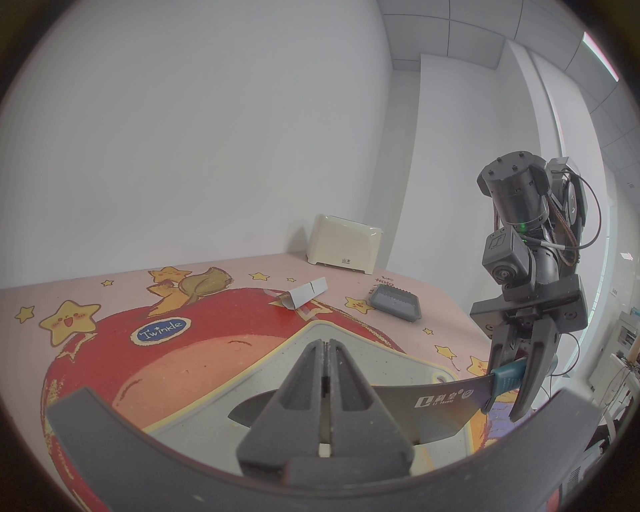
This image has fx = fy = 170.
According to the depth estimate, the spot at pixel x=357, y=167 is 39 inches from the camera.
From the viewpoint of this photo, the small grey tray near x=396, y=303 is 14 inches away.
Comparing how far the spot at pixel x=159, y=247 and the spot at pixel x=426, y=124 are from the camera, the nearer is the spot at pixel x=159, y=247.
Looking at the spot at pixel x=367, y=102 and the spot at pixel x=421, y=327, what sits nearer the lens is the spot at pixel x=421, y=327.
